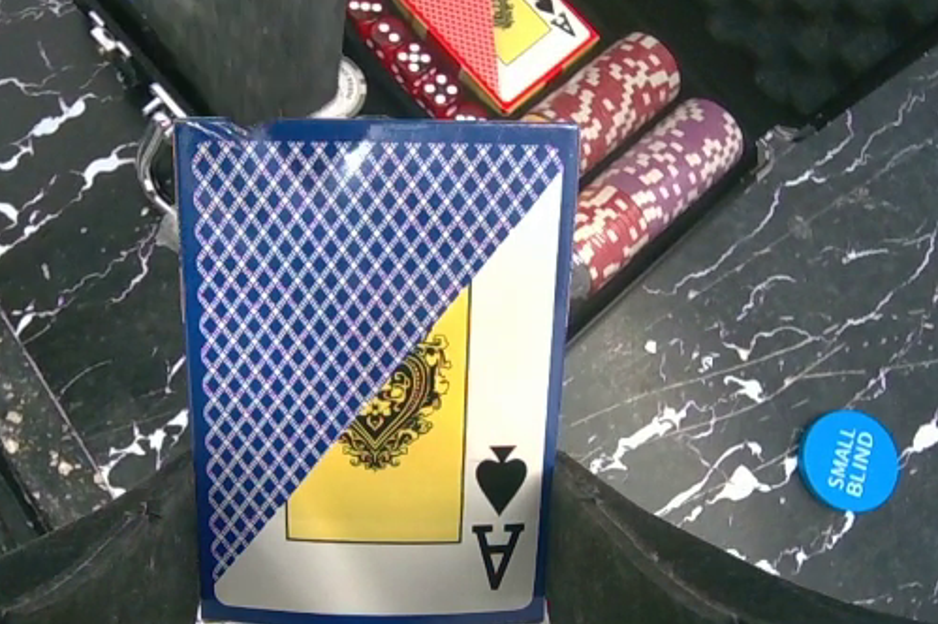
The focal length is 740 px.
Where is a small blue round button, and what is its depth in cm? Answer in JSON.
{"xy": [846, 450], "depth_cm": 36.3}
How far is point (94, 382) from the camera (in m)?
0.341
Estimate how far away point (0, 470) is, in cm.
33.6
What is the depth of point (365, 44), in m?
0.357
